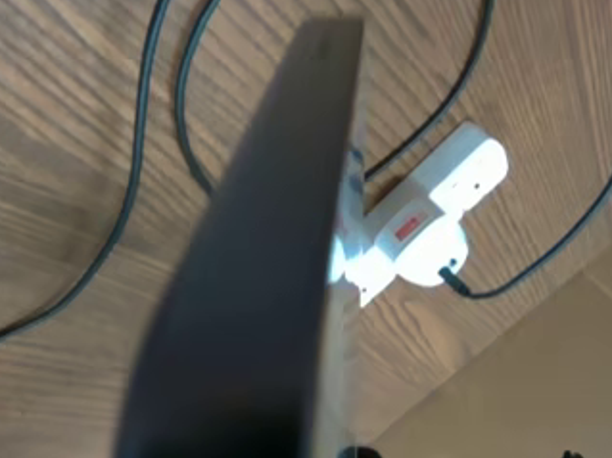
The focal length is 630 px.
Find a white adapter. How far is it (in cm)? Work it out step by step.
Location: (415, 240)
Opposite edges: (361, 293), (504, 150)
Size in pixels = √((504 − 361)² + (293 − 150)²) = 202 px
Actual size ≈ 13.9 cm
Distance from the camera = focal length × actual size / size in pixels = 630 × 13.9 / 202 = 43.4 cm
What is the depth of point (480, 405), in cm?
75.0
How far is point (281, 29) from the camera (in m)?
0.300
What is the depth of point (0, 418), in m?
0.409
